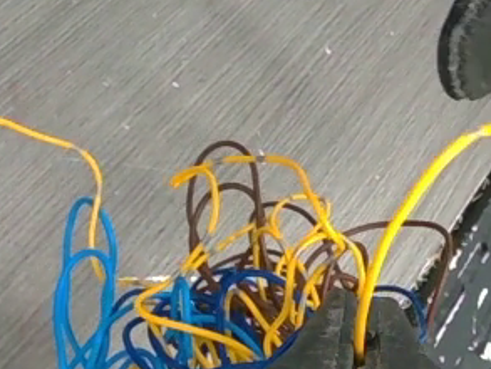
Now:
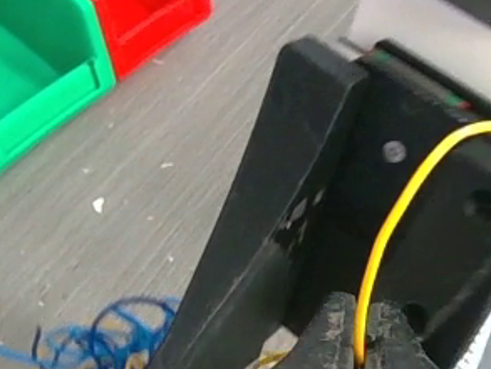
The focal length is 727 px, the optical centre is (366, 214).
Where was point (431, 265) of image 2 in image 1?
moved
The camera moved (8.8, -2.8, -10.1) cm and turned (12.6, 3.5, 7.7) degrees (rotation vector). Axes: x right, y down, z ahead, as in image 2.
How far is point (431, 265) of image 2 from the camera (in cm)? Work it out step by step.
Match in image 1: it moved, so can't triangulate
Depth by eye ≈ 17.1 cm
